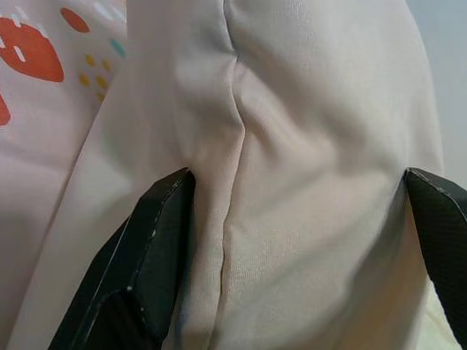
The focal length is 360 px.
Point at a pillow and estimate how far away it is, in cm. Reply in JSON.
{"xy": [276, 78], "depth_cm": 8.5}
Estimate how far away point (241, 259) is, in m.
0.082
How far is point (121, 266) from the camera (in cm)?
6.8
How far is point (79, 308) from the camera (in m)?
0.062
